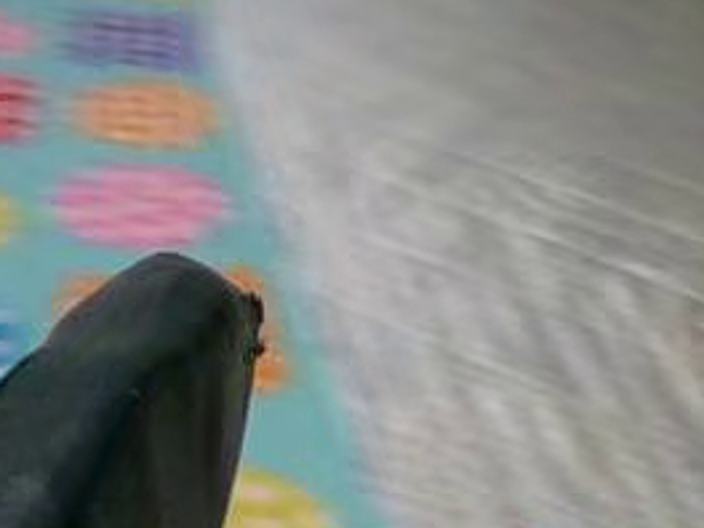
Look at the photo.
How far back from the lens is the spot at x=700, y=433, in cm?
68.0
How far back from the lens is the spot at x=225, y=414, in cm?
9.6
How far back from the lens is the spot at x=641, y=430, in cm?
67.7
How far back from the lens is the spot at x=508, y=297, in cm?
79.0
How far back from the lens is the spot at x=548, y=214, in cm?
90.3
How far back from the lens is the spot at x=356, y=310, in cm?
75.6
